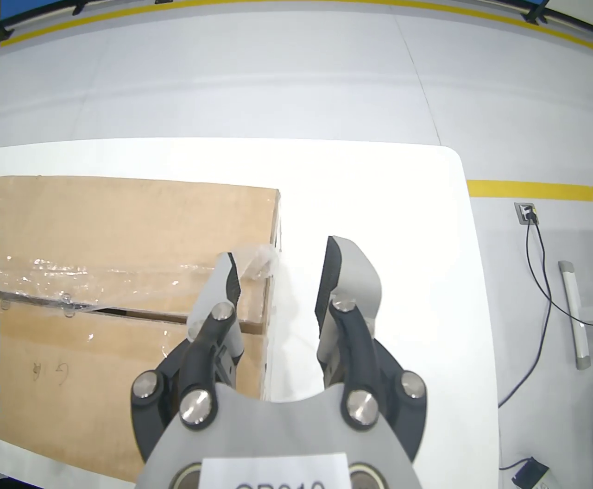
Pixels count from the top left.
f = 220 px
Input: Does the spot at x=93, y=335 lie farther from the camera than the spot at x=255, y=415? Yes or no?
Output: Yes
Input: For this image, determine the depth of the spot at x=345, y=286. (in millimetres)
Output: 86
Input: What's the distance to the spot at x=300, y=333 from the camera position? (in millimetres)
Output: 330
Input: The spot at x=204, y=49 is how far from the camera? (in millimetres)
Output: 1238
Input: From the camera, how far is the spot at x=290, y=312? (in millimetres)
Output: 337
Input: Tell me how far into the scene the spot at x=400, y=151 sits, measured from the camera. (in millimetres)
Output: 408
